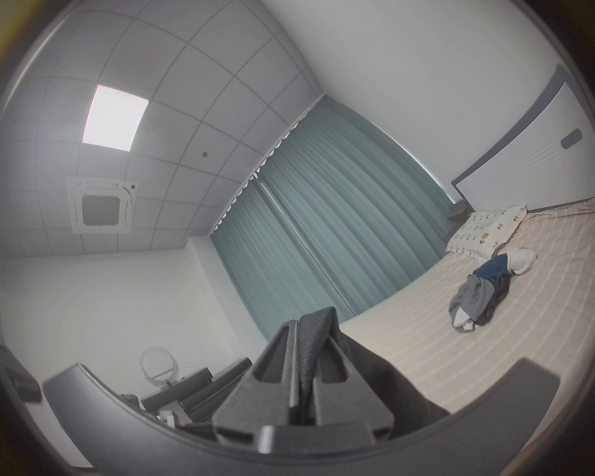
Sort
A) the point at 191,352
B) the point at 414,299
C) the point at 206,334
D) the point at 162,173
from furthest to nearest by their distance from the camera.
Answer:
the point at 206,334 → the point at 191,352 → the point at 162,173 → the point at 414,299

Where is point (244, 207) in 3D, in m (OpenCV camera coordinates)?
(-0.909, -0.532, 2.673)

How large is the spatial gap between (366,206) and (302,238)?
0.92 metres

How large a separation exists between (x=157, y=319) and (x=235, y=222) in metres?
2.08

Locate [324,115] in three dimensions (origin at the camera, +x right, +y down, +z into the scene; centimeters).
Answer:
(40.0, -176.1, 194.4)

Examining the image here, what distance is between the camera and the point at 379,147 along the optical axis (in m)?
1.66

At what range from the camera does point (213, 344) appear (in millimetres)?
2165

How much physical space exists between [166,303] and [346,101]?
3998 mm

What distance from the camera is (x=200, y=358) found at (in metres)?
1.88

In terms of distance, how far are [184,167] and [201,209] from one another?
2.956 ft

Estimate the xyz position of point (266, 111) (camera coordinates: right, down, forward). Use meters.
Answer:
(-0.398, -1.655, 1.749)

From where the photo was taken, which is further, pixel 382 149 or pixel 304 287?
pixel 304 287

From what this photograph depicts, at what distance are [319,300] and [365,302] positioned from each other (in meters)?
0.60

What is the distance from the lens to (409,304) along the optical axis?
3.188ft

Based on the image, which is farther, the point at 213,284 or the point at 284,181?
the point at 213,284

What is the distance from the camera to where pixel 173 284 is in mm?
2341

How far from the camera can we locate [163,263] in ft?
7.94

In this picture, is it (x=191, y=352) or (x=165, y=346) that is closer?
(x=165, y=346)

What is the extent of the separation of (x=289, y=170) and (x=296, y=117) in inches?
33.18

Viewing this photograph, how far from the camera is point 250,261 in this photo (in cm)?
263.1

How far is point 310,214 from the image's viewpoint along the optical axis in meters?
2.10

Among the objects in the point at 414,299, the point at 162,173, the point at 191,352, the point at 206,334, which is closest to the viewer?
the point at 414,299

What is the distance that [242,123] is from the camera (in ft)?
5.65
